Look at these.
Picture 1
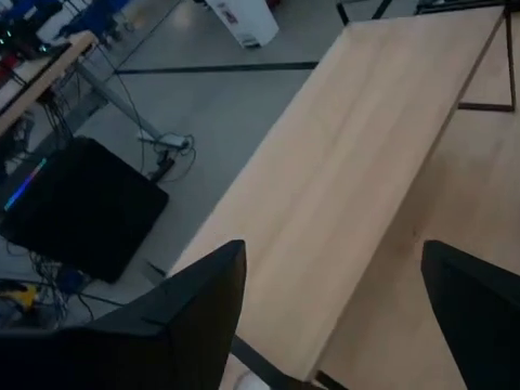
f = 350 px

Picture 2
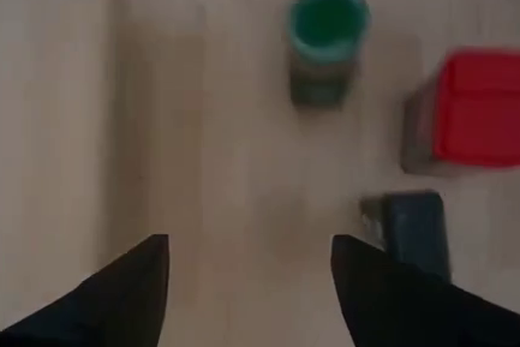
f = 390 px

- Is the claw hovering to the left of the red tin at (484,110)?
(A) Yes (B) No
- (A)
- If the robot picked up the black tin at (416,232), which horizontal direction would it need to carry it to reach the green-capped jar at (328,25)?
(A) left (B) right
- (A)
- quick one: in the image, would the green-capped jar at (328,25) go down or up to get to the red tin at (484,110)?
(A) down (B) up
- (A)
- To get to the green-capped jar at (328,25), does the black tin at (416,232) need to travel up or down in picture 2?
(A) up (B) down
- (A)
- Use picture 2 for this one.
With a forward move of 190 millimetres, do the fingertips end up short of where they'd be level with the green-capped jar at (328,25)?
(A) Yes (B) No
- (B)
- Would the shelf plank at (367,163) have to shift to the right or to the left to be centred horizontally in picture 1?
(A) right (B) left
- (B)
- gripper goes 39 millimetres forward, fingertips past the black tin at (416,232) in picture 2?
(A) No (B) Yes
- (A)
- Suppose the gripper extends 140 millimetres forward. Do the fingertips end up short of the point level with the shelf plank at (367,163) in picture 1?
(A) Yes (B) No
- (A)
